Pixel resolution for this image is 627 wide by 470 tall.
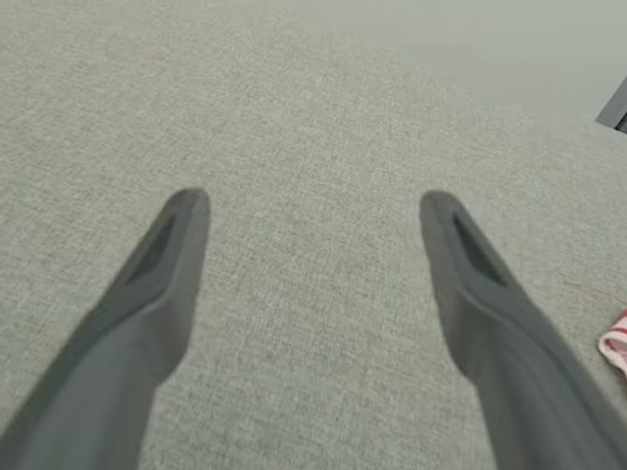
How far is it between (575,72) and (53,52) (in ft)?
2.039

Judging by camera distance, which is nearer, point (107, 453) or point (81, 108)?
point (107, 453)

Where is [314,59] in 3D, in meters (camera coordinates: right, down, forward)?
(0.001, -0.117, 0.367)

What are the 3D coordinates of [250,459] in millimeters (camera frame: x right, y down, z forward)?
(-18, 66, 178)

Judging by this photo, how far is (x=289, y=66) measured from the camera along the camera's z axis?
0.349m

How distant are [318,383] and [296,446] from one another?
0.023 m

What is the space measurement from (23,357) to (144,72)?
17.6 centimetres

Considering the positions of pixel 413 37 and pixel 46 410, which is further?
pixel 413 37

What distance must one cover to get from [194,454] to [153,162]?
130 mm

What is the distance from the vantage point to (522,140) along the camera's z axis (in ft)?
1.162

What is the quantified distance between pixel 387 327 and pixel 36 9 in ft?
0.940

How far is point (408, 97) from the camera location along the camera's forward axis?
35.7 cm

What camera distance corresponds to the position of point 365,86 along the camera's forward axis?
14.00 inches

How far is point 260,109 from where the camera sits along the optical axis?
0.304 meters

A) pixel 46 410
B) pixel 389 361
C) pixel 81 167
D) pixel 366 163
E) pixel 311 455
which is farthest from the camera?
pixel 366 163

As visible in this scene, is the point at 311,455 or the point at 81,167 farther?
the point at 81,167

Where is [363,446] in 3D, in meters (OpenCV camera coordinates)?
(0.016, 0.067, 0.188)

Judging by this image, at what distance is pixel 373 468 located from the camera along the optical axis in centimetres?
18.4

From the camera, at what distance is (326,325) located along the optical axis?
8.48 inches

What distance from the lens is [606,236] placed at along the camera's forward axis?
0.297m

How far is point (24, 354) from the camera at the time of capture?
0.183m

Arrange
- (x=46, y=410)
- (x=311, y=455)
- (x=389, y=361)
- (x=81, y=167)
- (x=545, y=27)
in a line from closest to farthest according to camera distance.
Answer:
(x=46, y=410) → (x=311, y=455) → (x=389, y=361) → (x=81, y=167) → (x=545, y=27)

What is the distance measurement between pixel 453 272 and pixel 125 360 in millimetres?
48
